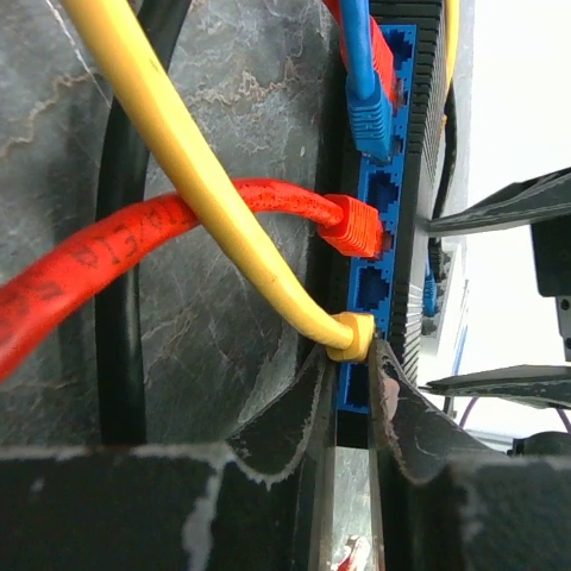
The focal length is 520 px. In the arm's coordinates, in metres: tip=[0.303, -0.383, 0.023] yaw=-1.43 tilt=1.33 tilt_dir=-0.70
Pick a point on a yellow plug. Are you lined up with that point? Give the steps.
Yellow plug: at (361, 337)
Where the gripper would land if lowered vertically: (292, 345)
Error right in the image ≈ -0.016 m, after correcting for the viewing angle (in raw pixels, the point is right of the landing spot)
Error up in the image ≈ 0.008 m
Image right, in the arm's axes = (cos(yaw), sin(yaw)) = (cos(-1.43), sin(-1.43)) = (0.140, -0.990)
Image up, in the arm's axes = (-sin(yaw), cos(yaw)) = (0.990, 0.140)
Move = error right × image right + error up × image up = -0.016 × (0.140, -0.990) + 0.008 × (0.990, 0.140) = (0.006, 0.017) m
Target = tip + move = (0.303, -0.383) + (0.006, 0.017) = (0.309, -0.366) m
Length of the move = √(0.006² + 0.017²) = 0.018 m
Lined up (within 0.02 m)? 0.018 < 0.02, so yes
